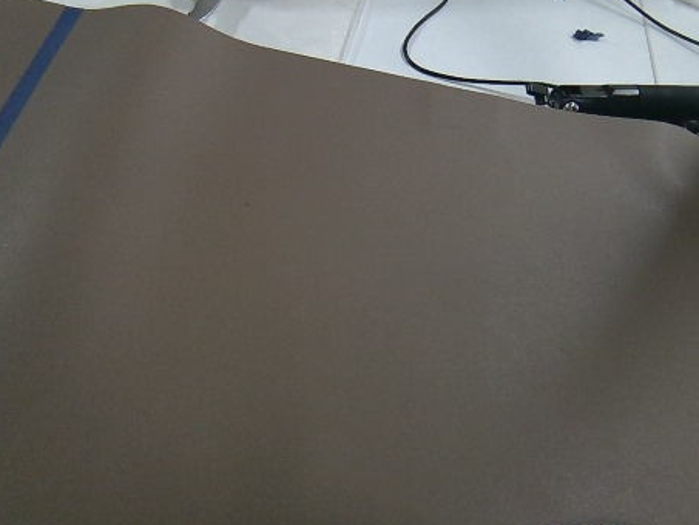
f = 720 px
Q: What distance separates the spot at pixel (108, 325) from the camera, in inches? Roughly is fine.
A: approx. 11 in
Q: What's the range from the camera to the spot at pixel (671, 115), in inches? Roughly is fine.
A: approx. 20 in
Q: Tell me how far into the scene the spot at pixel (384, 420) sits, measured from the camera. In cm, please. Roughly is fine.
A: approx. 28 cm
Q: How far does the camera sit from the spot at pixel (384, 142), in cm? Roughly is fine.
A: approx. 38 cm
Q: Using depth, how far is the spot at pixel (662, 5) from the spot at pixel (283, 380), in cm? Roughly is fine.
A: approx. 61 cm
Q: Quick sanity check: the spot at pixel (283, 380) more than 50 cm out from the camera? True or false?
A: false
